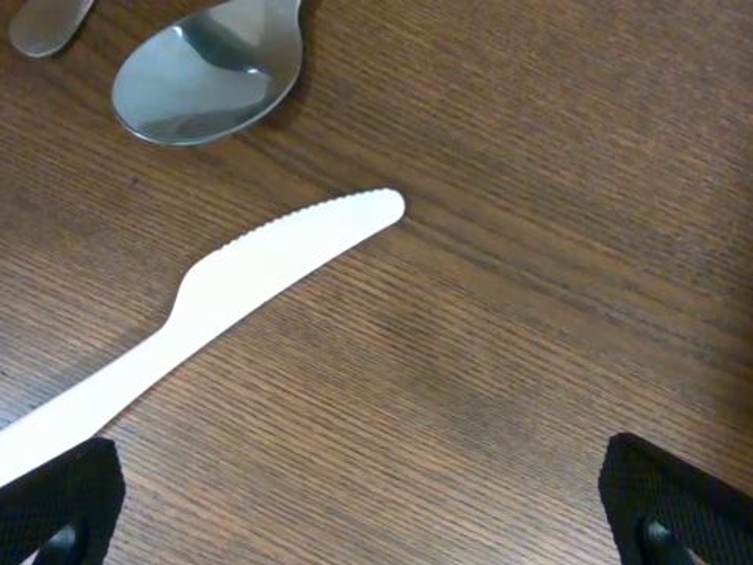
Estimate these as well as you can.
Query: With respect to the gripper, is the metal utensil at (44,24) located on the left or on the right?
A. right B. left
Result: B
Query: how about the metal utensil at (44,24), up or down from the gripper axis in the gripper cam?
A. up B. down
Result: A
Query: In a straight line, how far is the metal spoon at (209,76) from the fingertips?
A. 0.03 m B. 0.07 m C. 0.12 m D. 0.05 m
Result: C
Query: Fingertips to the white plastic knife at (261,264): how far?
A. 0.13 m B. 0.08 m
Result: B
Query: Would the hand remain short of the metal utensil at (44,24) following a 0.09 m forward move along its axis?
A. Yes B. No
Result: A
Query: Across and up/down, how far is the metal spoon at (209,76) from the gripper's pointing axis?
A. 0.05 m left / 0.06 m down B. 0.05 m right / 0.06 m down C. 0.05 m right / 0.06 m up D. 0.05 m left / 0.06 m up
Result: D
